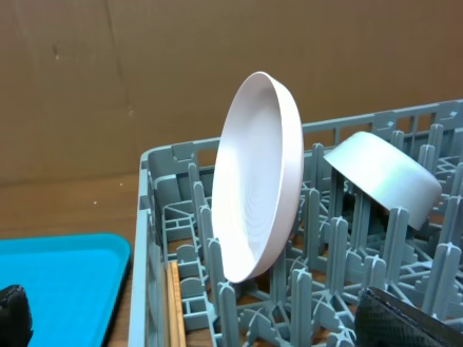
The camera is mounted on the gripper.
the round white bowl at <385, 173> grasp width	1.9 inches.
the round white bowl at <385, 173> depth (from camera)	12.2 inches.
